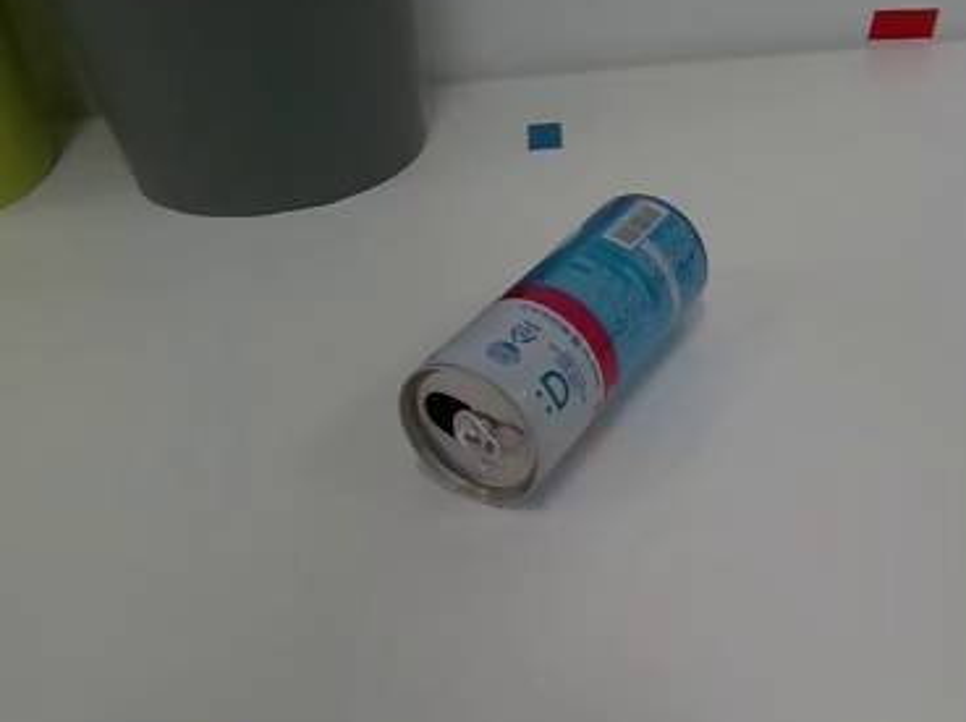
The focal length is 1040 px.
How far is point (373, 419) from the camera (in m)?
0.38
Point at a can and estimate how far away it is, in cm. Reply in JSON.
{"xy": [561, 341], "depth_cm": 32.8}
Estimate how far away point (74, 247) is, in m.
0.50
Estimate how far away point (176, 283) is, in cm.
46.4
